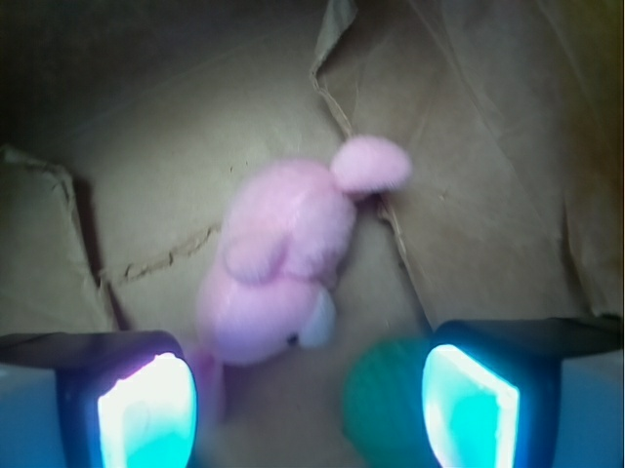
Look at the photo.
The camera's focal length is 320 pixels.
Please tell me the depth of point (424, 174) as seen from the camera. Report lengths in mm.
about 117 millimetres
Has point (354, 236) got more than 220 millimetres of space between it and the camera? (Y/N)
N
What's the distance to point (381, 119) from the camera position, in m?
about 0.119 metres
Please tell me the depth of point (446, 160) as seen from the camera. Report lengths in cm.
about 11.7 centimetres
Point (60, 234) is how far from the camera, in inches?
about 4.6 inches
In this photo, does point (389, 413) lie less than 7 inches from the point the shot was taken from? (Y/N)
Y
